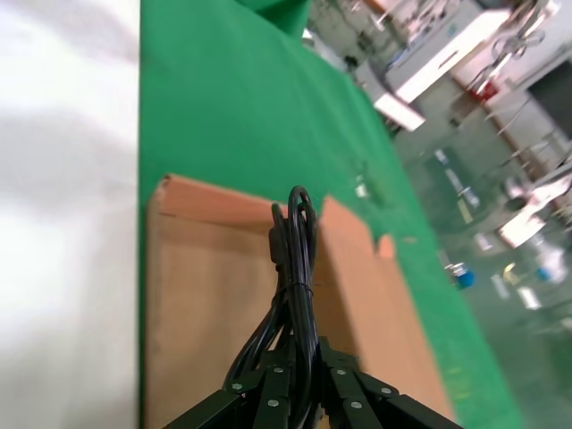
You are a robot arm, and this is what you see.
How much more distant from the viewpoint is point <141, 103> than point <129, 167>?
0.06 m
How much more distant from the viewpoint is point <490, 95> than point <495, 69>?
4.41 m
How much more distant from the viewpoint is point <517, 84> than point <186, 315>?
6.33 m
